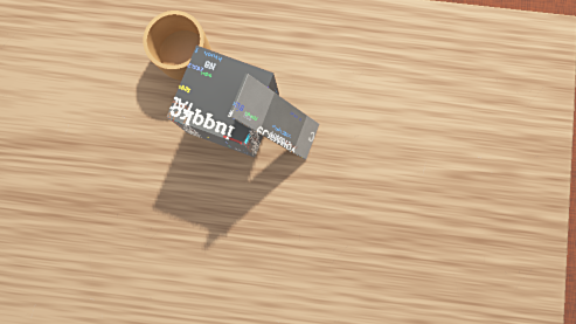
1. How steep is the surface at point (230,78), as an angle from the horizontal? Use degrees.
0
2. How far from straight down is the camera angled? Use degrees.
8
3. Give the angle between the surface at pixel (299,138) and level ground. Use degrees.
58
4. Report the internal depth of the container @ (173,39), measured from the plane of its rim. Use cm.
4.8
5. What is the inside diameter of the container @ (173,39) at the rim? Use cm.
6.2
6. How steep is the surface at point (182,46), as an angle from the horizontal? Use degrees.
0
